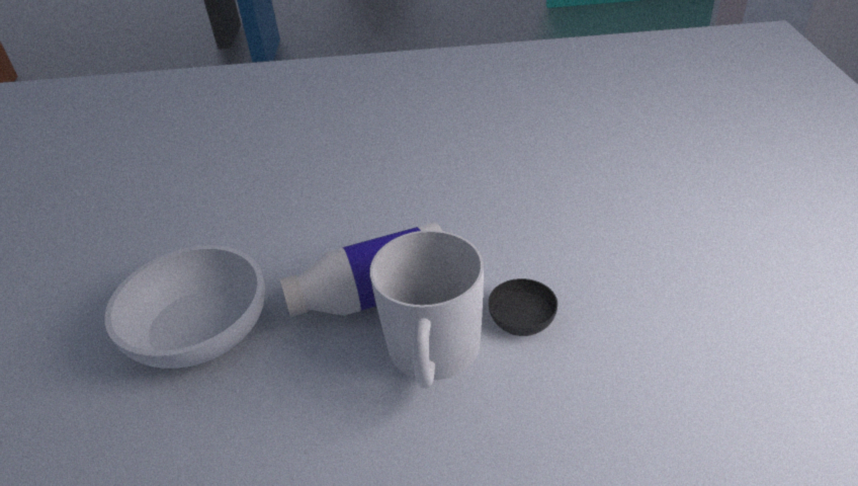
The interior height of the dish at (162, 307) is 1.2 in.
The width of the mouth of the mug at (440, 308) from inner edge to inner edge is 2.9 in.
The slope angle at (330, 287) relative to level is 56°.
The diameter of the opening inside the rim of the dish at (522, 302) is 2.0 in.
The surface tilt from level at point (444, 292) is 86°.
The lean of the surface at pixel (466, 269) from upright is 2°.
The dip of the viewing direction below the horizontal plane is 40°.
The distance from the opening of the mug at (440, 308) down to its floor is 2.9 in.
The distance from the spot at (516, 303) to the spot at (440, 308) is 4.5 in.
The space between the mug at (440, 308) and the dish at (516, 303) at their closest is 0.4 in.
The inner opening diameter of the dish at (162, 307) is 4.3 in.
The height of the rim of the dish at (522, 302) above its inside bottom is 0.4 in.
